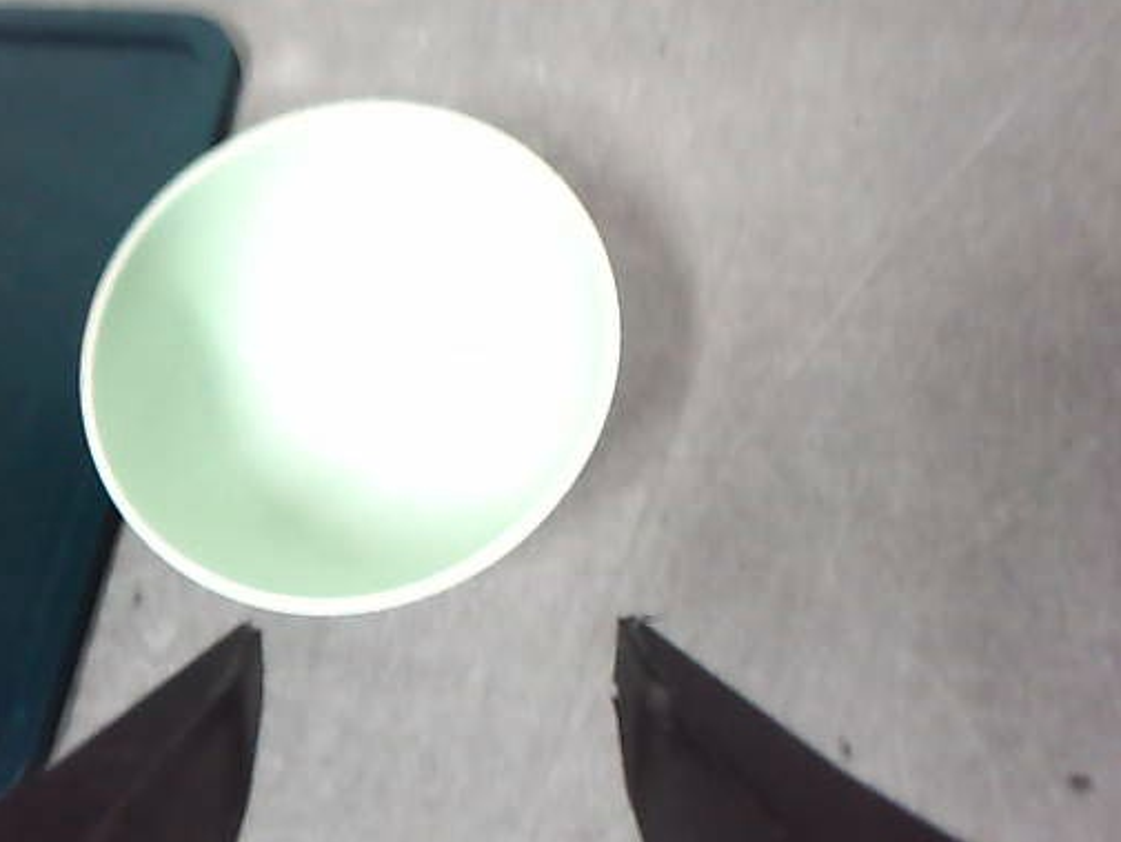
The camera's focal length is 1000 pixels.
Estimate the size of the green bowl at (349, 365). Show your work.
Physical size ≈ 13.5 cm
Edge pixels: (104, 481), (596, 235)
Size in the image = √((596 - 104)² + (481 - 235)²) = 550 px
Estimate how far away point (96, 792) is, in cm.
8.4
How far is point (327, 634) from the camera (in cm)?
28.3
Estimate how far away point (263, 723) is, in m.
0.278
